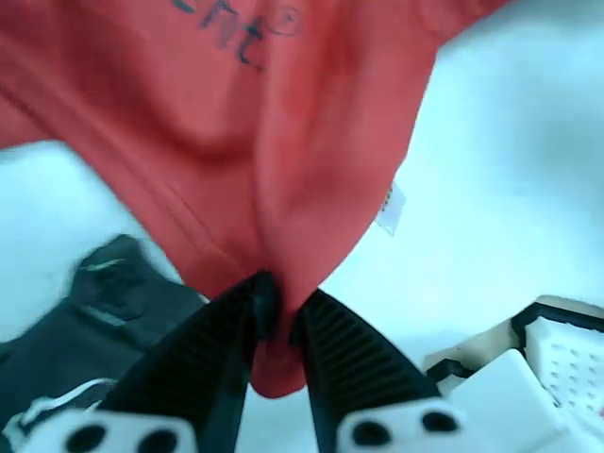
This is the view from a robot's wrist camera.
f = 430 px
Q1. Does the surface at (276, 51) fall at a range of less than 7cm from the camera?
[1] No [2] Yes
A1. 1

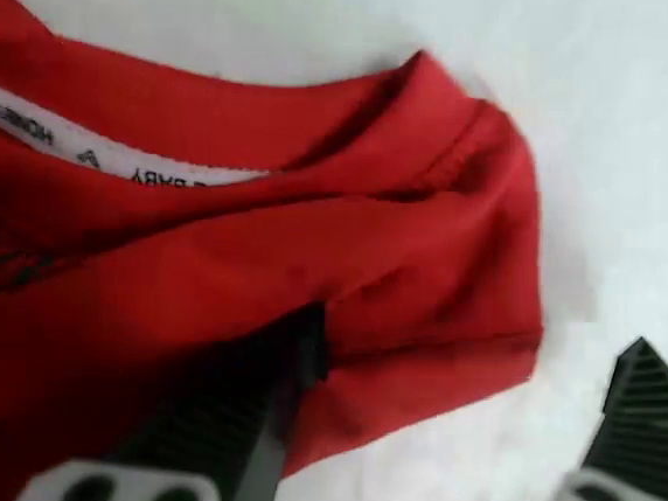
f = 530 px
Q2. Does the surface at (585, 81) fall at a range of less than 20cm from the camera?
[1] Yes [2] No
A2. 1

